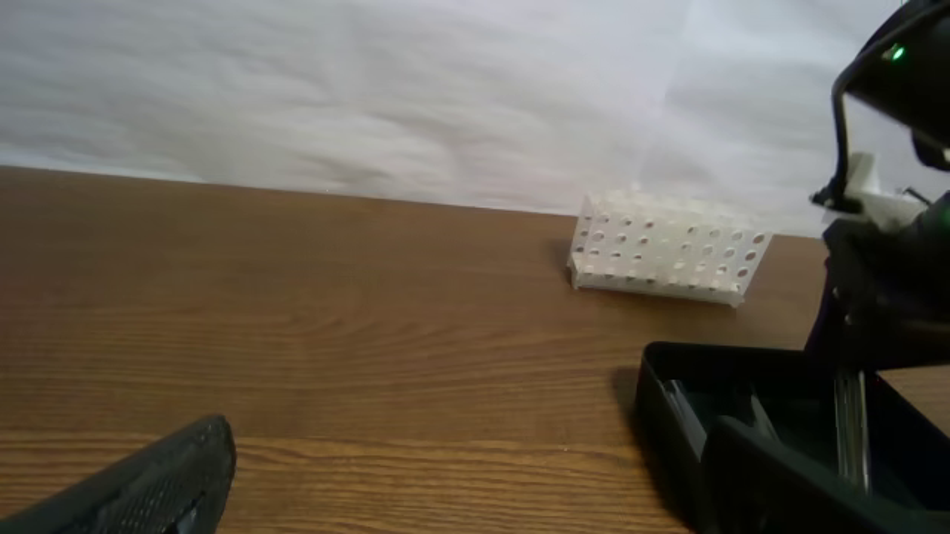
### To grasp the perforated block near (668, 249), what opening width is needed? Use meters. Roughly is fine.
About 0.10 m

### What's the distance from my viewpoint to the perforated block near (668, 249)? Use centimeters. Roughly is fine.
About 48 cm

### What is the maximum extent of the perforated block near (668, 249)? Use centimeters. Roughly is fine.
About 19 cm

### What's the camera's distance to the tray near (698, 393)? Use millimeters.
About 370 mm

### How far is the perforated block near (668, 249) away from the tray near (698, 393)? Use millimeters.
About 160 mm

